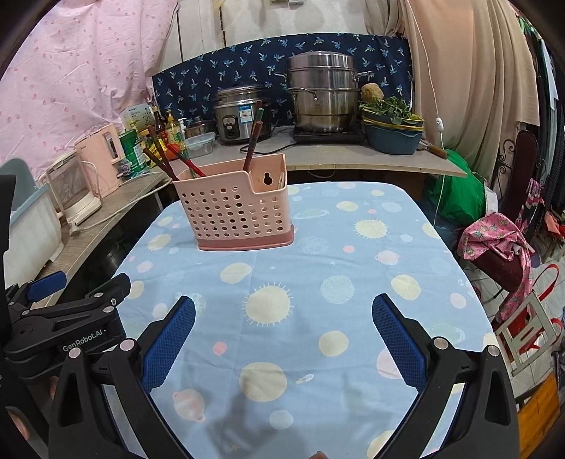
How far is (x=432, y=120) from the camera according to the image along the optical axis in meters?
0.783

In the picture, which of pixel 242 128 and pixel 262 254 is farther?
pixel 242 128

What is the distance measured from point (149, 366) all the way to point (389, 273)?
1.039ft

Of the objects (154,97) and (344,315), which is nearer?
(344,315)

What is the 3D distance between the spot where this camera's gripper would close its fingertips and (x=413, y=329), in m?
0.077

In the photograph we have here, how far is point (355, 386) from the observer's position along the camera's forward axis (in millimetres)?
184

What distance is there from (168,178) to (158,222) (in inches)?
9.11

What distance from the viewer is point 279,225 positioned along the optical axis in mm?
363

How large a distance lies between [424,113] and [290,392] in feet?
3.946

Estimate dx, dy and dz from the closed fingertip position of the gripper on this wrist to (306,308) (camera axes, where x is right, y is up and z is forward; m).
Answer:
(0.028, -0.057, 0.146)

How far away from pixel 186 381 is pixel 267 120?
0.968 meters

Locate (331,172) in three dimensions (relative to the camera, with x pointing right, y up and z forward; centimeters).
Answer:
(13.9, 19.2, 61.7)

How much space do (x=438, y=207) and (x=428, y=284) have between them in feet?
2.230

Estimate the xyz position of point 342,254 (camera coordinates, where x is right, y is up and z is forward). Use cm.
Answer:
(9.5, -2.8, 34.5)

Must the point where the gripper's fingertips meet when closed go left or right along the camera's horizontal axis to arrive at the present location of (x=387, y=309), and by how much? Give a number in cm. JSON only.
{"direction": "right", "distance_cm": 4.8}

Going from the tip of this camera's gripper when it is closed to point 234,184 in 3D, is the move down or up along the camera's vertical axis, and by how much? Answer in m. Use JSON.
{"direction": "up", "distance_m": 0.115}

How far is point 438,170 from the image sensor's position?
55.9cm

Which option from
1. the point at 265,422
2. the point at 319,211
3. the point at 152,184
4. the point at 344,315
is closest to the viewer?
the point at 265,422

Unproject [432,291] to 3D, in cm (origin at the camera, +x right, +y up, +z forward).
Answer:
(21.6, -8.0, 25.9)

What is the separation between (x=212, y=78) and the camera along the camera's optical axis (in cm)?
90.4

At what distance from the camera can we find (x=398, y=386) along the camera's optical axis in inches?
6.76

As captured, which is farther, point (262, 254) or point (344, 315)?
point (262, 254)

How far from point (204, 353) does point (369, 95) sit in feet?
3.252

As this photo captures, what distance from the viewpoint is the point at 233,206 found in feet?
1.103

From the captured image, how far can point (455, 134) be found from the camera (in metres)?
0.821

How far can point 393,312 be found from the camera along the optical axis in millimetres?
88

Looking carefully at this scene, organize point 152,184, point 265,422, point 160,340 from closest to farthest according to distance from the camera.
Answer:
point 160,340
point 265,422
point 152,184
